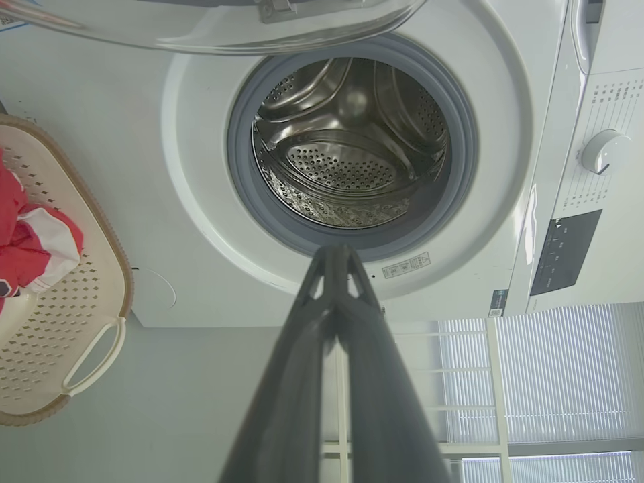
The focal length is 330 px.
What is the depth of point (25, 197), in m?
0.374
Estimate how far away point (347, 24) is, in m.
0.367
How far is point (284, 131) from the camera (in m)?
0.824
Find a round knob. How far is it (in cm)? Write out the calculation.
Pixel: (604, 153)
Endpoints: (594, 173), (615, 131)
Size in pixels = sqrt((615 - 594)^2 + (173 - 131)^2) = 47 px
Real size ≈ 5.7 cm
Distance = focal length * real size / size in pixels = 330 * 5.7 / 47 = 40.0 cm
